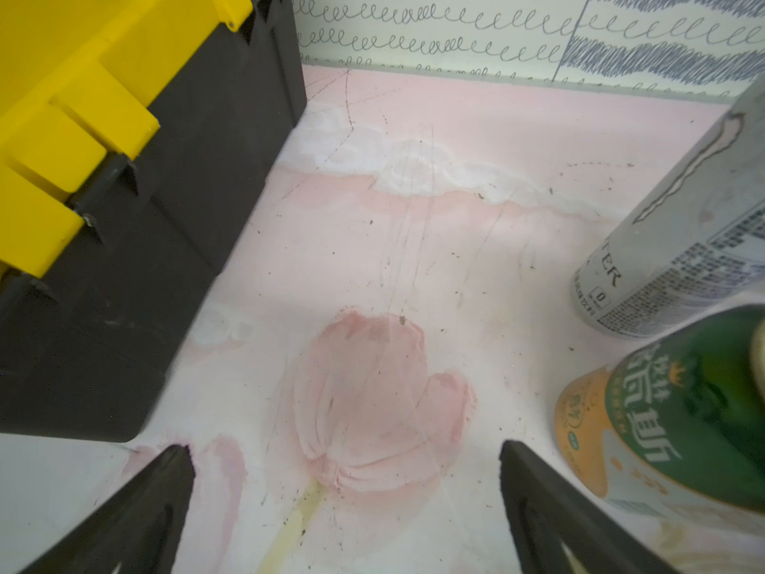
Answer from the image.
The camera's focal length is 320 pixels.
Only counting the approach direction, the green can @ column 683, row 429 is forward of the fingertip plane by 10 millimeters.
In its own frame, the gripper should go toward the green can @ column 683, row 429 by 109 millimeters to the right and 1 millimeter up.
